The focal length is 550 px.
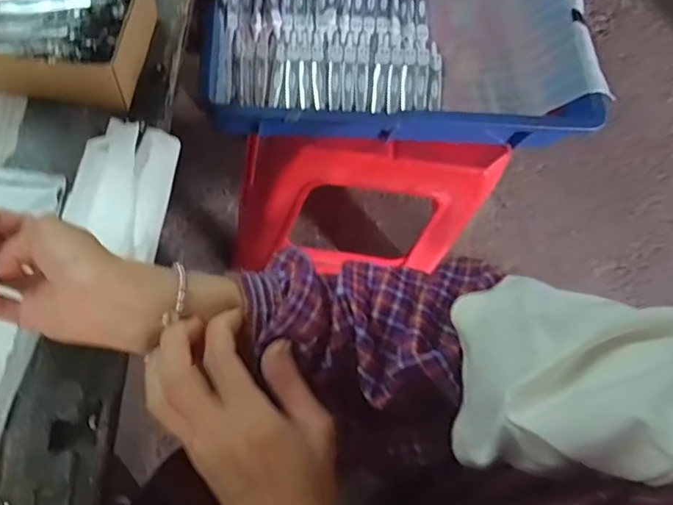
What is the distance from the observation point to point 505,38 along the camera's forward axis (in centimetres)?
71.1

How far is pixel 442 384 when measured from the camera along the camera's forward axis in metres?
0.330

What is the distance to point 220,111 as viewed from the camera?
1.897 ft

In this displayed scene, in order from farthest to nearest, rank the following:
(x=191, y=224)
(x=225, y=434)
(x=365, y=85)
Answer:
(x=191, y=224) > (x=365, y=85) > (x=225, y=434)

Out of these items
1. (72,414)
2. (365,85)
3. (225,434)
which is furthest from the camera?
(365,85)

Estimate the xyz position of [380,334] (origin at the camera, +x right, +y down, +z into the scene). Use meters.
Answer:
(0.023, 0.048, 0.355)

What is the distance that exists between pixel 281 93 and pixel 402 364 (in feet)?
1.318

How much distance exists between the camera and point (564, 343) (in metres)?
0.294

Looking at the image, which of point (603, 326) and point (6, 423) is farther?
point (6, 423)

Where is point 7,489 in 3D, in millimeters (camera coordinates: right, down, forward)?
(-222, 160, 353)

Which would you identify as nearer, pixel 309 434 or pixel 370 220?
pixel 309 434

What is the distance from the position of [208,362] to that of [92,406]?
0.424 feet

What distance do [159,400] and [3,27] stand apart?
32.8 centimetres

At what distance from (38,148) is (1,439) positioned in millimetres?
227

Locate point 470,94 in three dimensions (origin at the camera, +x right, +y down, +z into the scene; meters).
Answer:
(0.151, -0.189, 0.685)

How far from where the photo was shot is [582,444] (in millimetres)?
264

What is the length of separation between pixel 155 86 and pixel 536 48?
462 mm

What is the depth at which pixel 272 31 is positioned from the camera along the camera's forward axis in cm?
63.7

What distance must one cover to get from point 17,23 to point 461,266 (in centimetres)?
38.4

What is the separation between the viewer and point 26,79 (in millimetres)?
386

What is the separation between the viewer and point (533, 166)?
120.7 centimetres

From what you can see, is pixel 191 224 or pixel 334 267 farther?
pixel 191 224

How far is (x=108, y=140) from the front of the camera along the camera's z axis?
425 mm
